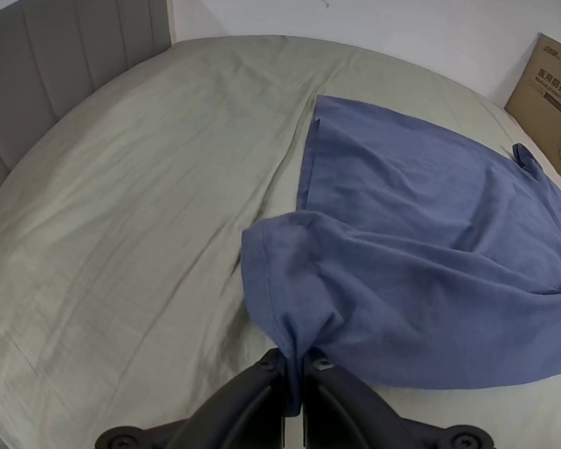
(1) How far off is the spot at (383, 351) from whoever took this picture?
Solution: 11.7 cm
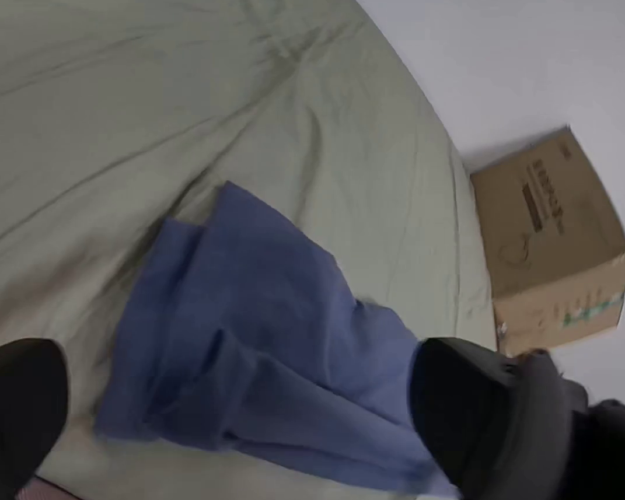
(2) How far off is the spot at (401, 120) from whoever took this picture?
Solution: 61.0 cm
